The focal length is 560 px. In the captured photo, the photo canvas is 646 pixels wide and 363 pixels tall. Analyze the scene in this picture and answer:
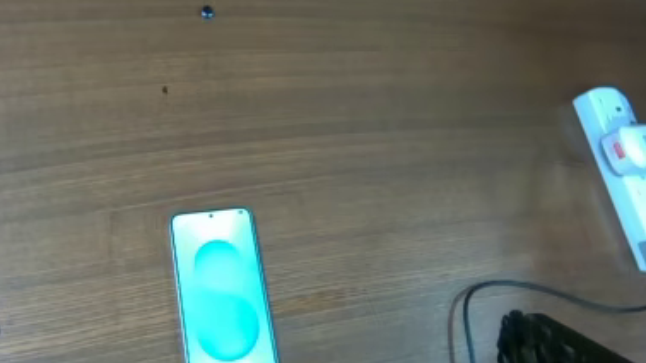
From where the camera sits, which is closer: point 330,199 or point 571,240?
point 330,199

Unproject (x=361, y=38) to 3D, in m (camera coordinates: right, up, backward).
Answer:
(0.040, 0.152, -0.590)

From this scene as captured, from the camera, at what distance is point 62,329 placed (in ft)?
1.298

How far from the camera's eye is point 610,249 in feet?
2.028

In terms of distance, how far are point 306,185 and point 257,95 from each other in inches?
3.87

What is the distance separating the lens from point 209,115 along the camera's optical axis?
1.624 ft

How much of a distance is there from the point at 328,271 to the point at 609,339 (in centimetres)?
29.2

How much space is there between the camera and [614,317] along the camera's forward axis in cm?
59.0

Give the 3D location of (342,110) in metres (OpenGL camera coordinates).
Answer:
(0.018, 0.071, -0.550)

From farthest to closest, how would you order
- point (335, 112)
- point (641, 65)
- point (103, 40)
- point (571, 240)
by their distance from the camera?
1. point (641, 65)
2. point (571, 240)
3. point (335, 112)
4. point (103, 40)

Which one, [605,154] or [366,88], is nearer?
[366,88]

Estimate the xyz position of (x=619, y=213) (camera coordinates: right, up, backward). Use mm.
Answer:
(315, -32, -637)

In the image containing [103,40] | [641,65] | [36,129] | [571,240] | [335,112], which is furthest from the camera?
[641,65]

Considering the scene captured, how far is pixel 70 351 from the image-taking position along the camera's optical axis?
1.292 feet

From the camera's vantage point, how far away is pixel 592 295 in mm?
588

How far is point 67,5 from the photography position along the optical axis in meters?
0.476

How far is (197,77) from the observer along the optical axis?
0.503m

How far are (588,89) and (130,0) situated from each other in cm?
53.5

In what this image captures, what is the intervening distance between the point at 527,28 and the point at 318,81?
0.976 ft

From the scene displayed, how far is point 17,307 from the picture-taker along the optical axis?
389mm

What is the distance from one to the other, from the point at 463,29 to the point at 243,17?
10.35 inches

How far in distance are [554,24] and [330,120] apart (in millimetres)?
352

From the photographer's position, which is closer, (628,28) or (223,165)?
(223,165)
